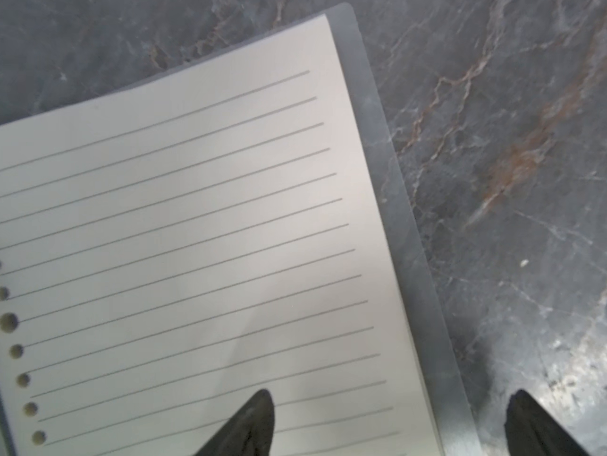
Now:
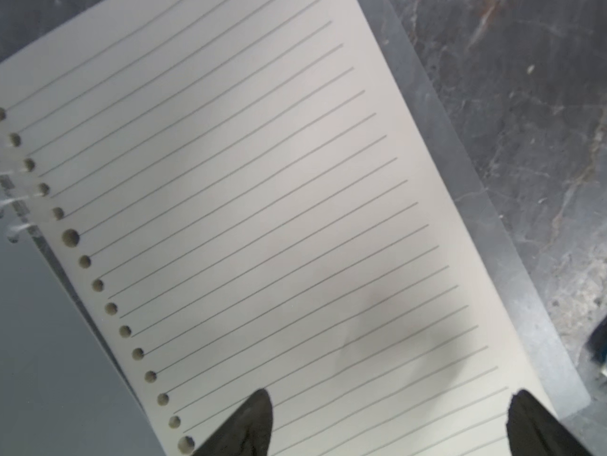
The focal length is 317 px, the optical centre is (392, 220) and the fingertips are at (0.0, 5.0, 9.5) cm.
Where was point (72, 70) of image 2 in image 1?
[58, 152]
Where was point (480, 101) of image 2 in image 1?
[468, 282]
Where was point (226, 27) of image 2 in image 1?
[227, 150]
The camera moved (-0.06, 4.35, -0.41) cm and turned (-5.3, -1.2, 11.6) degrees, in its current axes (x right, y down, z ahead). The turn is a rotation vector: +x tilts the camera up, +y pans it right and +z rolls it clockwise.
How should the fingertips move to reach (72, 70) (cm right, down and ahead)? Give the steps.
Match in image 1: (58, 152)
Lens distortion: small
Corrected for the turn = (58, 152) rotated by (5.3, 1.2, -11.6) degrees = (57, 191)
Parallax in y = 191 - 70 = 121 px
Pixels from centre = 191 - 220 = -29 px
Depth = (focal length × move down - pixels from centre × move ahead) / parallax = (317 × 4.35 - (-29) × (-0.41)) / 121 = (1378.95 - 11.89) / 121 = 1367.06 / 121 = 11.3 cm
Right of the camera ≈ -11.5 cm
Down from the camera ≈ -5.0 cm
Offset = (right, down, depth) - fingertips = (-11.5, -5.0, 11.3) - (0.0, 5.0, 9.5) = (-11.5, -10.0, 1.8) cm
Between the fingers? no
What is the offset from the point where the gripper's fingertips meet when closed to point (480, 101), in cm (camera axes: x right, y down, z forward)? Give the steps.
Match in image 1: (468, 282)
Lens distortion: small
Corrected for the turn = (468, 282) rotated by (5.3, 1.2, -11.6) degrees = (482, 235)
Parallax in y = 235 - 101 = 134 px
Pixels from centre = 235 - 220 = 15 px
Depth = (focal length × move down - pixels from centre × move ahead) / parallax = (317 × 4.35 - 15 × (-0.41)) / 134 = (1378.95 - (-6.15)) / 134 = 1385.1 / 134 = 10.3 cm
Right of the camera ≈ 2.9 cm
Down from the camera ≈ -3.7 cm
Offset = (right, down, depth) - fingertips = (2.9, -3.7, 10.3) - (0.0, 5.0, 9.5) = (2.9, -8.7, 0.8) cm
Between the fingers? no
